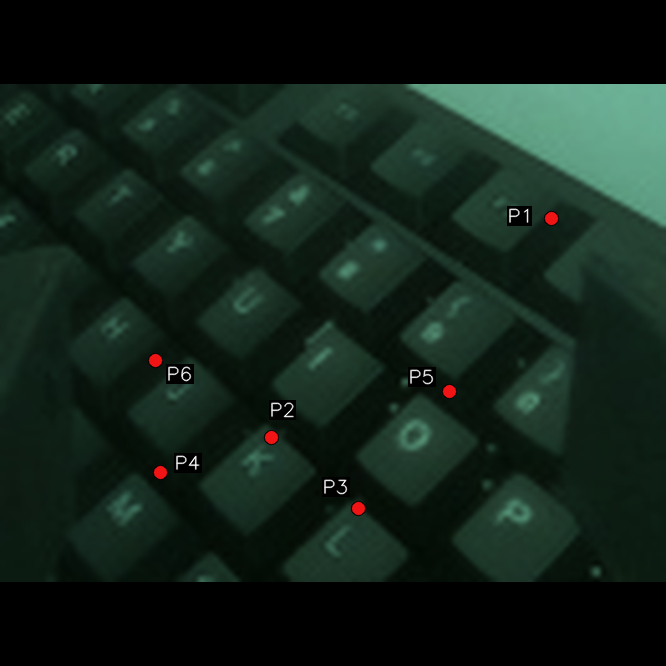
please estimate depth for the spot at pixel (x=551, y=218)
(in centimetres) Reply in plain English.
Close to 18.1 cm.
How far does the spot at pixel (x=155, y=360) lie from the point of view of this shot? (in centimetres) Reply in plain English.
Roughly 18.2 cm from the viewpoint.
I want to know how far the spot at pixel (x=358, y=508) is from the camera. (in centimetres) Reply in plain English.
About 15.9 cm.
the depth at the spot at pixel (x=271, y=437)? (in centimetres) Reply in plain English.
It's 16.8 cm away.
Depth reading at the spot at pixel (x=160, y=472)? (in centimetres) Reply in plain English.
Roughly 17.2 cm from the viewpoint.
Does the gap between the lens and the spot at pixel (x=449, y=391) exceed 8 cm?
Yep
